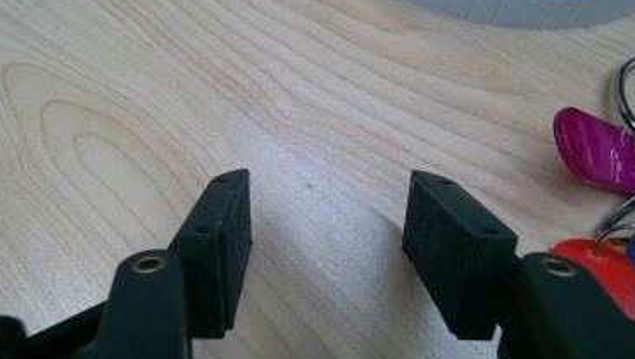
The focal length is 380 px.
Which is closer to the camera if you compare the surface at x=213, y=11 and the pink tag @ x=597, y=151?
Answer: The pink tag @ x=597, y=151
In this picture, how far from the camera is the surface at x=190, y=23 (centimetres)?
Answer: Approximately 15.7 cm
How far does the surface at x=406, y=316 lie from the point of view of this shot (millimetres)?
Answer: Approximately 100 mm
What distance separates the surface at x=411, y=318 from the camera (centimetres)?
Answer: Approximately 10.0 cm
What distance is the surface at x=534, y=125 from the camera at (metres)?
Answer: Approximately 0.135 m
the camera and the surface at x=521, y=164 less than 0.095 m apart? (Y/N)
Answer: N
